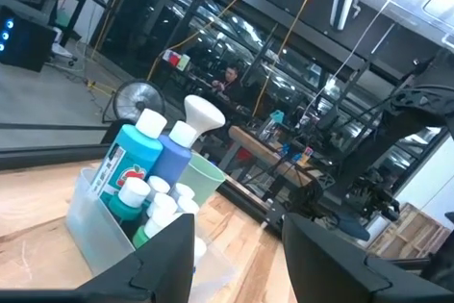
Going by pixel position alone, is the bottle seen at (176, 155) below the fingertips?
No.
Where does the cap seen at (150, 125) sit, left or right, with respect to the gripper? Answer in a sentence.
For the cap seen at (150, 125), it's left.
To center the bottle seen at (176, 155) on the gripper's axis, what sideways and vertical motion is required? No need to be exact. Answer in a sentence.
Move the gripper 56 mm to the left and 49 mm down.
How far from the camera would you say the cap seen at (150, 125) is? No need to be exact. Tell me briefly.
Somewhere near 330 mm.
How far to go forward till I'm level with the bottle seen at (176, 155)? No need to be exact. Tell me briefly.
About 249 mm along the axis.
